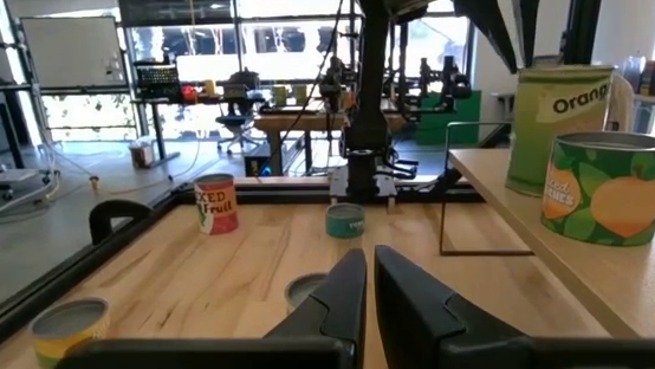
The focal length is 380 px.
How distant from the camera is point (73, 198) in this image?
3426 mm

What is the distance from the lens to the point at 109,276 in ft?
1.631

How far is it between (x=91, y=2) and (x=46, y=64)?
2.794 feet

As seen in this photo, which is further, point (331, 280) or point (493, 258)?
point (493, 258)

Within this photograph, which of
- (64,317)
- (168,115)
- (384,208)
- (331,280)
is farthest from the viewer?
(168,115)

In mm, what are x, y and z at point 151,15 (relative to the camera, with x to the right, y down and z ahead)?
(-1962, -1881, 4326)

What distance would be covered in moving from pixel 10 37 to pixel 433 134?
450.9 cm

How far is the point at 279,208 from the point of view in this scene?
72.5 centimetres

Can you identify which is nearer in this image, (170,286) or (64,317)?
(64,317)

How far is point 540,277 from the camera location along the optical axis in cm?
46.5

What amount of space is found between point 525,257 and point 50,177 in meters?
4.249

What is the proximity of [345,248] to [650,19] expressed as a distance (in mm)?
4526

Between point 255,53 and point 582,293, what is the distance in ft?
15.082

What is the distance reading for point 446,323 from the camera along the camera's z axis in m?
0.062

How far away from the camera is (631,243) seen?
22.2 cm

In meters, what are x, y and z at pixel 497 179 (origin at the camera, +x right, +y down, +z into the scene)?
(0.161, -0.005, 0.361)

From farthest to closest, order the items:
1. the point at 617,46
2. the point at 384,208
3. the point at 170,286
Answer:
the point at 617,46 → the point at 384,208 → the point at 170,286

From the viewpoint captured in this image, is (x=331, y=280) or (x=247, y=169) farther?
(x=247, y=169)

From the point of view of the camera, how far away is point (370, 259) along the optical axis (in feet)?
1.664

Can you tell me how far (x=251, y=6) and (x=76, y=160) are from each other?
2.691 meters

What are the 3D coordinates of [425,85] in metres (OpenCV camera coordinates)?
(0.651, -0.657, 2.567)

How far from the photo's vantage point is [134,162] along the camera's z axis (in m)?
4.231

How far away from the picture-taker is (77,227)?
9.221 ft
